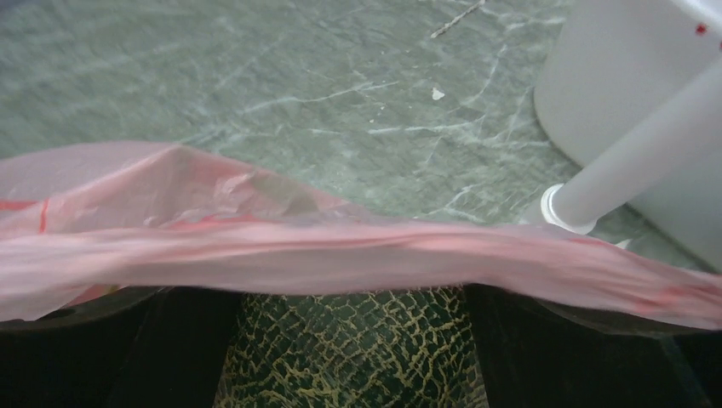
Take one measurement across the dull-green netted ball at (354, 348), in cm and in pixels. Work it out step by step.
Physical size ≈ 7.5 cm
Edge pixels: (228, 348), (474, 348)
Size in pixels = 474 - 228 = 246 px
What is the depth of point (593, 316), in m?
0.071
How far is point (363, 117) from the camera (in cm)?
29.5
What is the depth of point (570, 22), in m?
0.226
